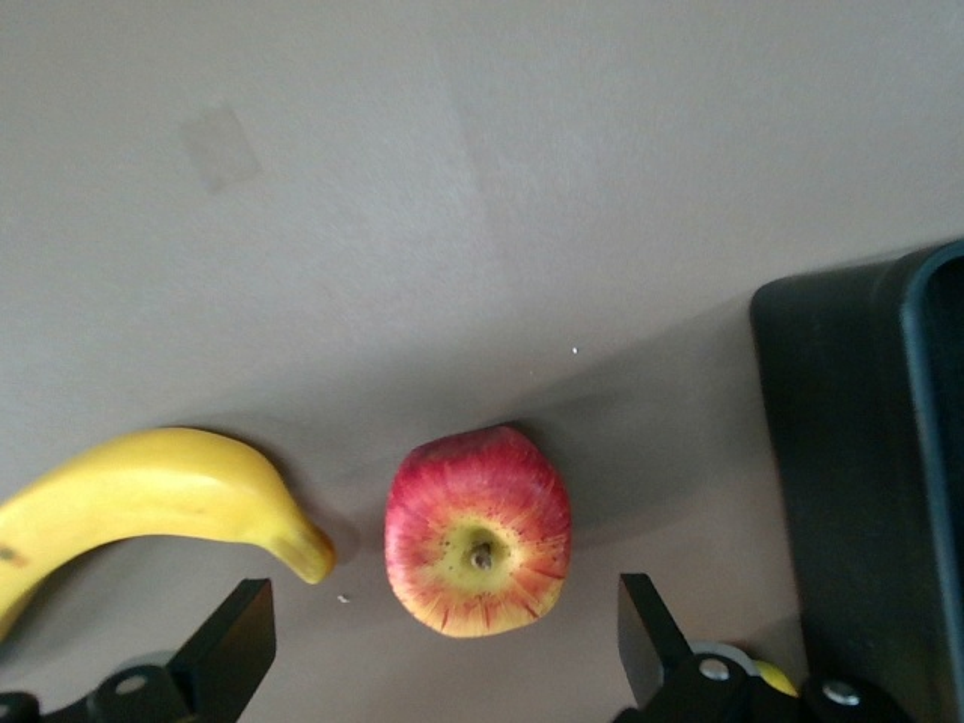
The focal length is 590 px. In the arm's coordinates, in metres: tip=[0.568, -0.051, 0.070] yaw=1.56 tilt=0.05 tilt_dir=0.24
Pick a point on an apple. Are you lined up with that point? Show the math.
Apple: pixel (476, 515)
Spot straight below the gripper: (453, 554)
Offset right in the picture ≈ 0.008 m
Offset up in the picture ≈ 0.012 m
Picture right, in the arm's axes = (cos(yaw), sin(yaw)) = (cos(1.56), sin(1.56)) = (0.011, 1.000)
Picture up, in the arm's axes = (-sin(yaw), cos(yaw)) = (-1.000, 0.011)
Move = offset right · picture right + offset up · picture up = 0.008 · (0.011, 1.000) + 0.012 · (-1.000, 0.011) = (-0.012, 0.008) m
Goal = tip + move = (0.568, -0.051) + (-0.012, 0.008) = (0.556, -0.043) m
Length of the move = √((-0.012)² + 0.008²) = 0.014 m
Lined up (within 0.02 m)? 0.014 < 0.02, so yes
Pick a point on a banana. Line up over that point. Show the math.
Banana: pixel (172, 481)
Spot straight below the gripper: (453, 554)
Offset right in the picture ≈ -0.102 m
Offset up in the picture ≈ 0.018 m
Picture right, in the arm's axes = (cos(yaw), sin(yaw)) = (cos(1.56), sin(1.56)) = (0.011, 1.000)
Picture up, in the arm's axes = (-sin(yaw), cos(yaw)) = (-1.000, 0.011)
Move = offset right · picture right + offset up · picture up = -0.102 · (0.011, 1.000) + 0.018 · (-1.000, 0.011) = (-0.019, -0.102) m
Goal = tip + move = (0.568, -0.051) + (-0.019, -0.102) = (0.549, -0.153) m
Length of the move = √((-0.019)² + (-0.102)²) = 0.104 m
Lined up already (within 0.02 m)? 0.104 ≥ 0.02, so no
